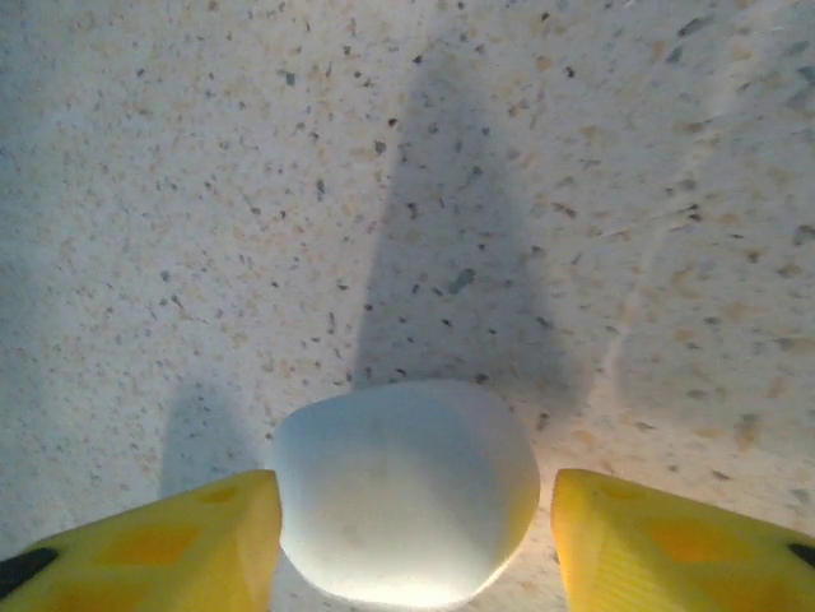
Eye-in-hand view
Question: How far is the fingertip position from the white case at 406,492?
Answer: That's about 1.3 cm.

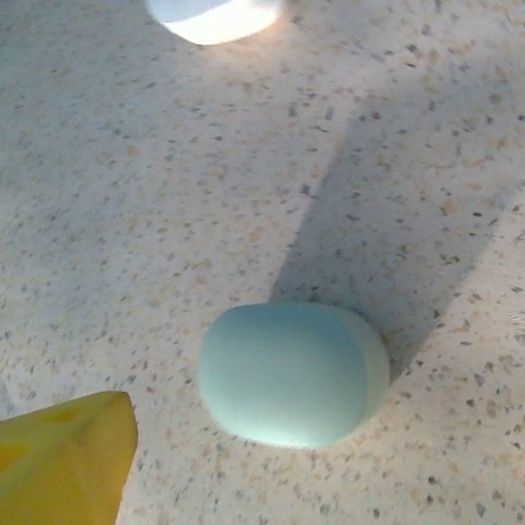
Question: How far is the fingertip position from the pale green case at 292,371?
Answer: That's about 4.0 cm.

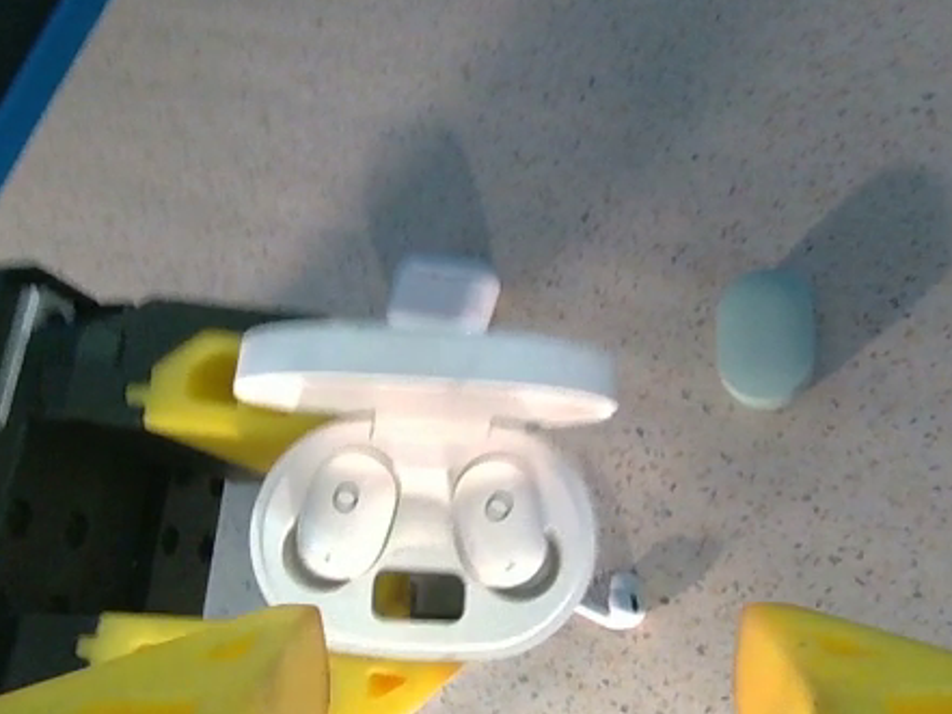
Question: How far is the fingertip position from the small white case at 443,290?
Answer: That's about 34.0 cm.

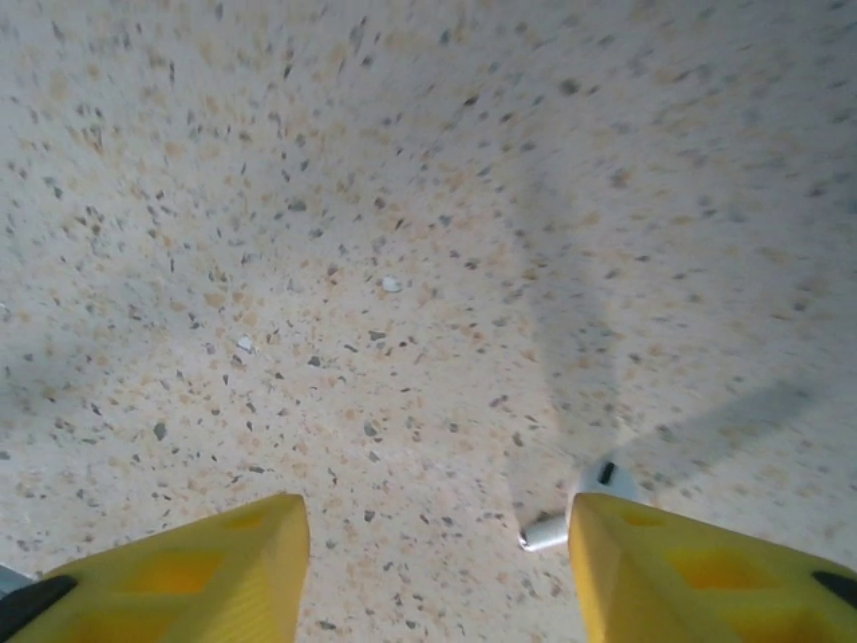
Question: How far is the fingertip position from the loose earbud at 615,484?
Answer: That's about 6.2 cm.

